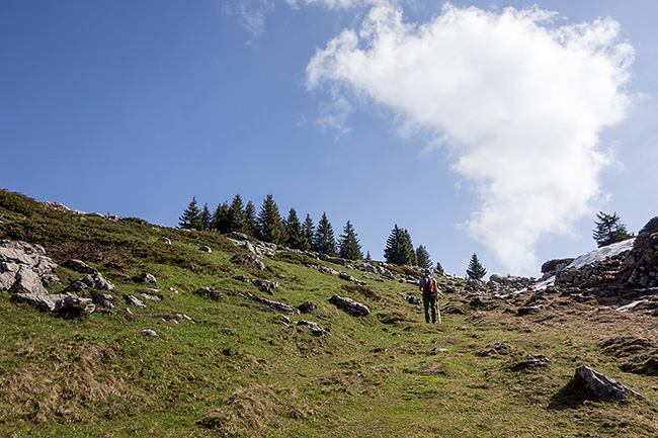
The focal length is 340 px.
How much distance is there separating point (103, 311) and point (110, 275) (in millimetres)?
6607

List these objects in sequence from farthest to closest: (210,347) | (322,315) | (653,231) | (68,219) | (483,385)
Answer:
(653,231) → (68,219) → (322,315) → (210,347) → (483,385)

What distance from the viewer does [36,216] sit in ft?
97.8

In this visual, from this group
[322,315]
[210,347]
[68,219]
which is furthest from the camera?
[68,219]

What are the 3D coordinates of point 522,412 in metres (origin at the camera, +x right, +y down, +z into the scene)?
(6.11, 6.10, 10.70)

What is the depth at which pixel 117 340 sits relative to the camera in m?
13.8

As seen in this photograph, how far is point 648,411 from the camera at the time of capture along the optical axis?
32.0ft

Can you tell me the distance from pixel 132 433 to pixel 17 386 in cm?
378

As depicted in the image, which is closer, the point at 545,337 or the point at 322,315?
the point at 545,337

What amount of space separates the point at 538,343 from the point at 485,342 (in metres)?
3.07

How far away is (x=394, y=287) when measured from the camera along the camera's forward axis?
1975 inches

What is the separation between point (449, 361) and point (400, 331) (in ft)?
31.3

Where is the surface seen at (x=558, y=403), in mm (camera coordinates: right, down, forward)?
(7365, 5918, 10906)

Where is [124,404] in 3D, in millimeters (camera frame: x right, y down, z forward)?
(-6533, 5904, 10820)

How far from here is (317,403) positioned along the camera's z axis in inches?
483

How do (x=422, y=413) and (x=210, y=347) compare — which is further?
(x=210, y=347)

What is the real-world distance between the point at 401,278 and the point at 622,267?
31.5 metres

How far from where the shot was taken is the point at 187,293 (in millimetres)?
23188

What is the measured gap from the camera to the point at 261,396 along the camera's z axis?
40.0 ft

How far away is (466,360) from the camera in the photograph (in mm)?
17359

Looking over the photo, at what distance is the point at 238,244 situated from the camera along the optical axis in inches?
1858

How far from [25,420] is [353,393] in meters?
10.0

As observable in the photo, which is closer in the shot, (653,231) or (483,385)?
(483,385)
